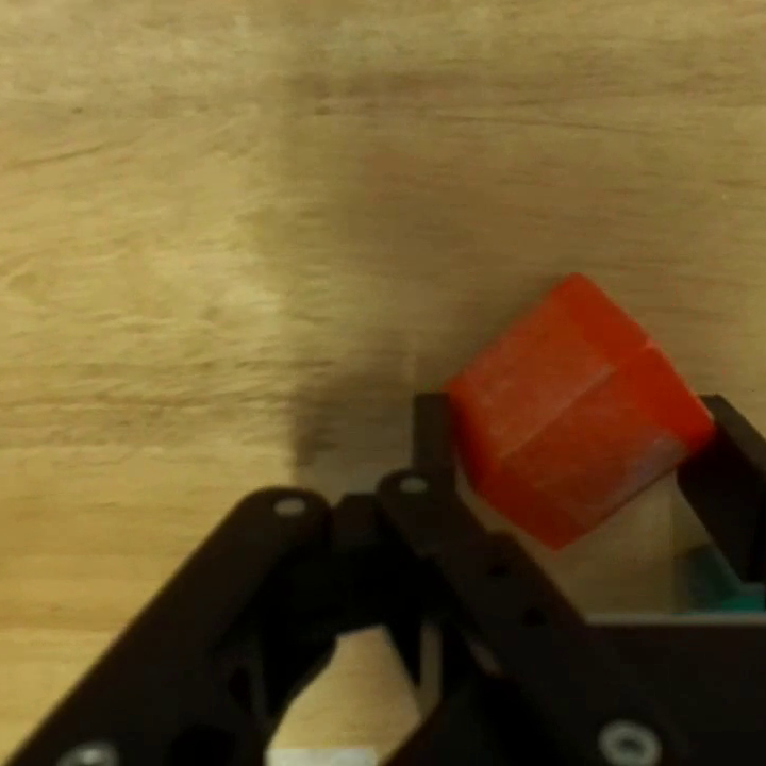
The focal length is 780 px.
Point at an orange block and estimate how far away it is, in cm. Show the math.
Location: (571, 372)
Endpoints: (472, 485), (657, 344)
Span in pixels = sqrt((657 - 472)^2 + (485 - 344)^2) = 233 px
Actual span ≈ 4.3 cm
Distance from the camera = focal length * actual span / span in pixels = 780 * 4.3 / 233 = 14.4 cm
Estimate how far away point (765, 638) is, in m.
0.09
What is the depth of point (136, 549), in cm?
18.5
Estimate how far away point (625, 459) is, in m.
0.14
